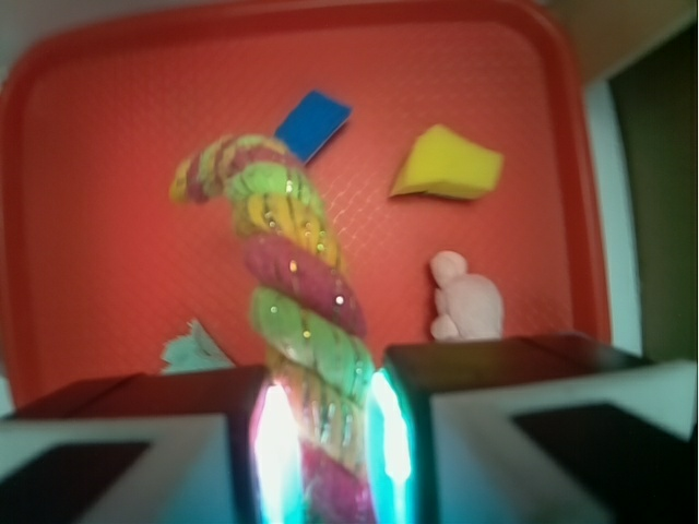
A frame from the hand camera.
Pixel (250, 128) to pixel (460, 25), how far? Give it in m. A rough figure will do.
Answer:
0.16 m
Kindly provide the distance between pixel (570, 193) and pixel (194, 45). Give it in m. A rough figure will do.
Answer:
0.28 m
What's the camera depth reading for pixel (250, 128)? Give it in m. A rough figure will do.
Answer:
0.24 m
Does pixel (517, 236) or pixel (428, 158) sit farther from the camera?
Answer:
pixel (517, 236)
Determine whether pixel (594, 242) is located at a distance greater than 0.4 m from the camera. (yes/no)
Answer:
no
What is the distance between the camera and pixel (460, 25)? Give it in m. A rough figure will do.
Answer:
0.24 m
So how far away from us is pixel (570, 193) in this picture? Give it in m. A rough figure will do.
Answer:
0.24 m
